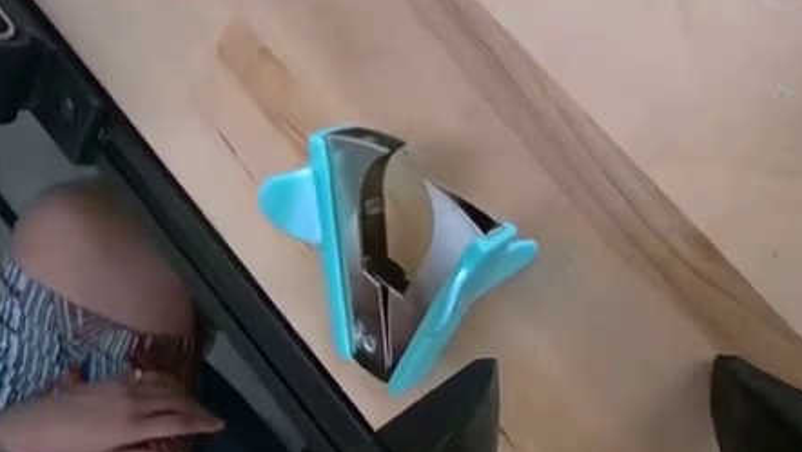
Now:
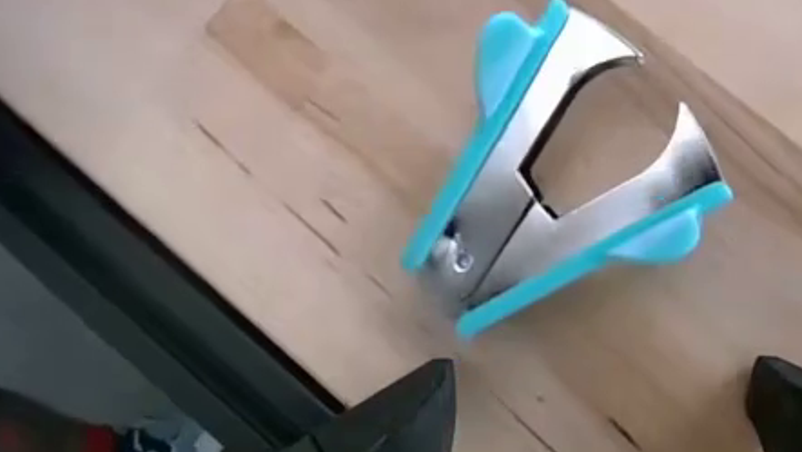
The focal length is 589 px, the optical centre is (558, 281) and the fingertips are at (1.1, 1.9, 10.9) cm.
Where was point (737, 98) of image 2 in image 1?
[616, 145]
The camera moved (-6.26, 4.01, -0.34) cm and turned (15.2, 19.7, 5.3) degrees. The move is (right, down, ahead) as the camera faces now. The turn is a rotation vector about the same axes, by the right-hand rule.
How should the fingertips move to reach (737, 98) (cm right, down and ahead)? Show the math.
Match in image 1: (616, 145)
Lens distortion: small
Corrected for the turn = (616, 145) rotated by (-15.2, -19.7, -5.3) degrees = (405, 308)
Disparity in x = 405 - 737 = -332 px
Pixels from centre = 405 - 558 = -153 px
Depth = (focal length * move right - pixels from centre * move ahead) / disparity = (589 * (-6.26) - (-153) * (-0.34)) / (-332) = (-3687.14 - 52.02) / (-332) = -3739.16 / (-332) = 11.3 cm
Right of the camera = (x - centre x) * depth / focal length = (737 - 558) * 11.3 / 589 = 3.4 cm
Down from the camera = (y - centre y) * depth / focal length = (98 - 281) * 11.3 / 589 = -3.5 cm
Offset = (right, down, depth) - fingertips = (3.4, -3.5, 11.3) - (1.1, 1.9, 10.9) = (2.3, -5.4, 0.4) cm
Between the fingers? no
